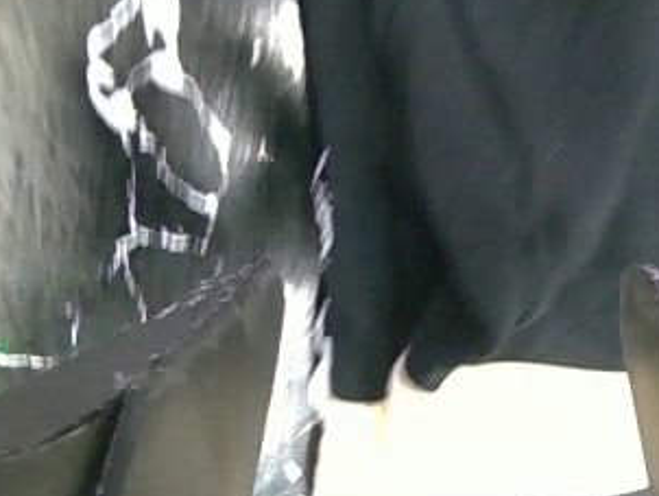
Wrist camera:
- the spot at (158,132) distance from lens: 7in
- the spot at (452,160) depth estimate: 7in
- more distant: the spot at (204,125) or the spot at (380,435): The spot at (380,435)
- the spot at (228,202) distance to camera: 7in
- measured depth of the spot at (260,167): 7in
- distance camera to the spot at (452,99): 7in
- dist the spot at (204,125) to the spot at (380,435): 3in
